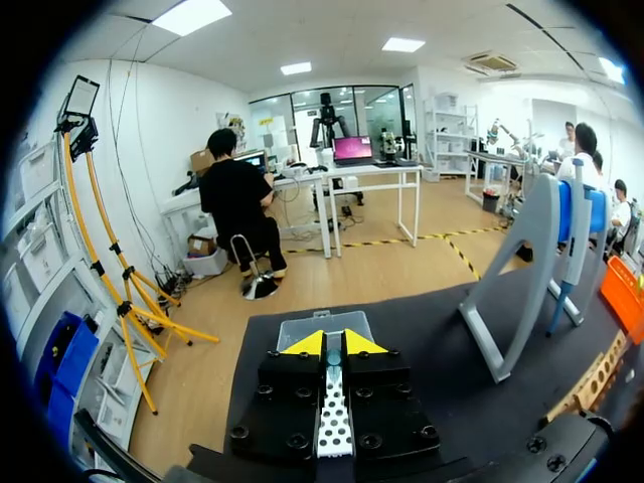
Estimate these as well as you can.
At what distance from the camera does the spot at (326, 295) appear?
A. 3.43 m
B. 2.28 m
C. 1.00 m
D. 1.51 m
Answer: D
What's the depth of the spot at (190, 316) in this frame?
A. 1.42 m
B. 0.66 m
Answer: A
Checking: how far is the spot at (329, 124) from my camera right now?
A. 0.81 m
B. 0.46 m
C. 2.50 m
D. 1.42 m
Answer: C
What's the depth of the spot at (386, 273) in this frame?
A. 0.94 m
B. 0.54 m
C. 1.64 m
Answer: C
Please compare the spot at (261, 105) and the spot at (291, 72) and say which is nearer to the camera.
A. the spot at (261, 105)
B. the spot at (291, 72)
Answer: B
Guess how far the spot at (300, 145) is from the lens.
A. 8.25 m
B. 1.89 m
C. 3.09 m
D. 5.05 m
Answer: D
